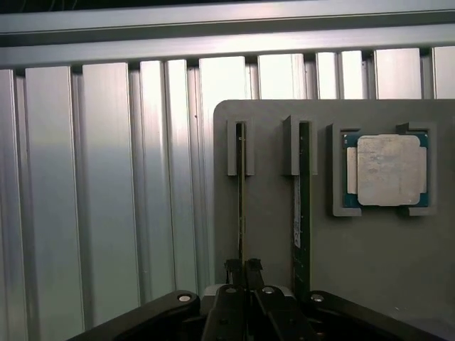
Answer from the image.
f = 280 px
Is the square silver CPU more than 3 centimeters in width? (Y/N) Y
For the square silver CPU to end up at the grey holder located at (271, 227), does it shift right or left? left
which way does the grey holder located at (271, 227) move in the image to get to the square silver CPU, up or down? up
